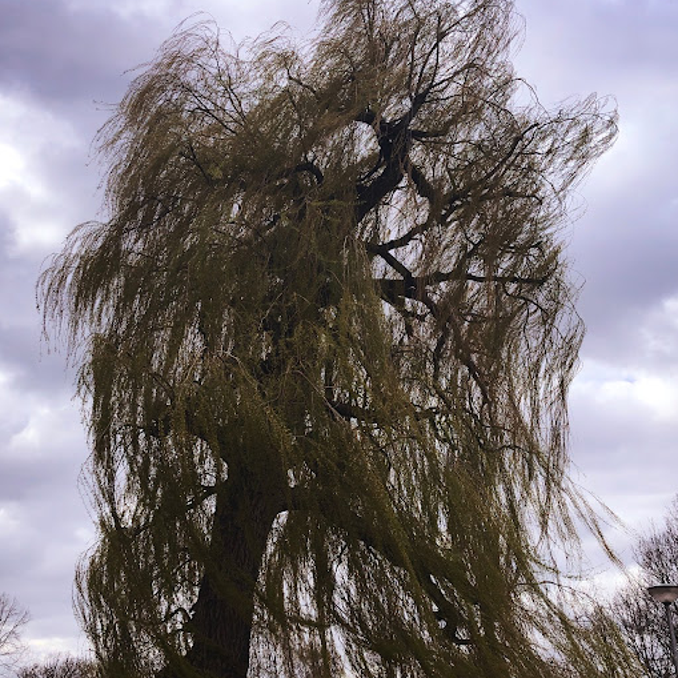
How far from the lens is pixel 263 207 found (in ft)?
29.1

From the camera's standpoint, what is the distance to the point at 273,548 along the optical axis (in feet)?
22.6

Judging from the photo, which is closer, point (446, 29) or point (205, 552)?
point (205, 552)

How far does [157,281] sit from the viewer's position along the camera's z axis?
8.45 m

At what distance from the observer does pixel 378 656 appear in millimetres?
6647

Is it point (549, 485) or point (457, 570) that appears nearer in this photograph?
point (457, 570)

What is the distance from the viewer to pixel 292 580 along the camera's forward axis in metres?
6.72

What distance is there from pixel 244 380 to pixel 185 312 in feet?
3.93

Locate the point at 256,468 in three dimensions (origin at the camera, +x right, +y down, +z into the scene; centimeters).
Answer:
(-63, 99, 698)

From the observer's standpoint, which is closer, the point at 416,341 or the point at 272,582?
the point at 272,582

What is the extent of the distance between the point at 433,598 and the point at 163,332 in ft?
10.9

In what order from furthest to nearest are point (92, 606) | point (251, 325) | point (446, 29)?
point (446, 29) → point (251, 325) → point (92, 606)

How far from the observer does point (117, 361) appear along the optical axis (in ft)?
24.1

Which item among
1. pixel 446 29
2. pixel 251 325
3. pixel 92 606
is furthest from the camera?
pixel 446 29

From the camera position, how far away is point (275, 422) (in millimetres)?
6823

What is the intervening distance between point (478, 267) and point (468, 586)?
3.72 m

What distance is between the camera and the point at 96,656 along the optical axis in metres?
6.66

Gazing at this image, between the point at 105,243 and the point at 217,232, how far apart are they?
48.1 inches

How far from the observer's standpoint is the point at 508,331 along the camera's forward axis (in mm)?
9396

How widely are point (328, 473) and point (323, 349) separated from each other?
3.40 feet

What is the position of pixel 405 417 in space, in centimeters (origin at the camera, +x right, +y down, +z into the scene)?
(53, 62, 720)

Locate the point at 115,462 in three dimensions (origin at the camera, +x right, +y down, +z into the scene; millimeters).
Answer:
(-1779, 984, 7217)

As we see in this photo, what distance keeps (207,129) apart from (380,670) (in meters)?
5.67
